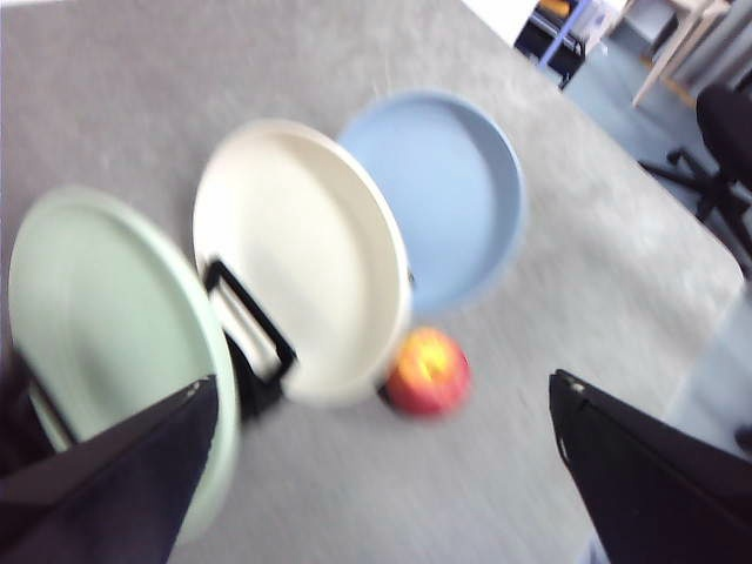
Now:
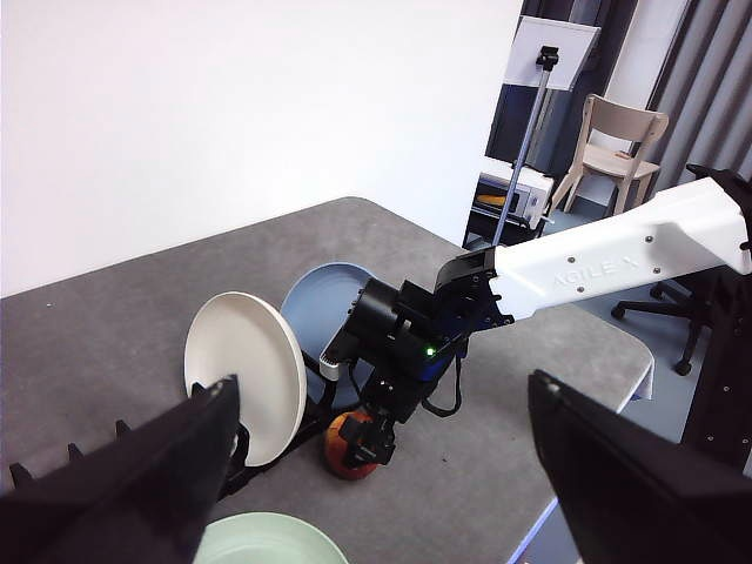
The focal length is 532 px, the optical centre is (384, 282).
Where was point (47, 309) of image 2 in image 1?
out of view
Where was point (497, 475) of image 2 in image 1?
hidden
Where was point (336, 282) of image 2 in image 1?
[433, 126]
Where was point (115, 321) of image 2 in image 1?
[74, 100]
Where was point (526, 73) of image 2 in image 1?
out of view
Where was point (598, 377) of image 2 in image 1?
[689, 300]
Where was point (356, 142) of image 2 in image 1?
out of view
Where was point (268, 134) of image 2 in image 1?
out of view
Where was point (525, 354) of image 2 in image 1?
[614, 255]
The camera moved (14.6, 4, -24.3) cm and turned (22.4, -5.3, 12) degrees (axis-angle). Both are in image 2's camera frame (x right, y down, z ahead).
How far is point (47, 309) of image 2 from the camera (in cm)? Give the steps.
In image 1: out of view, so can't triangulate
Depth ≈ 81.0 cm
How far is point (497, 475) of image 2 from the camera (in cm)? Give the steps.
In image 1: hidden, so can't triangulate
Depth ≈ 68.2 cm
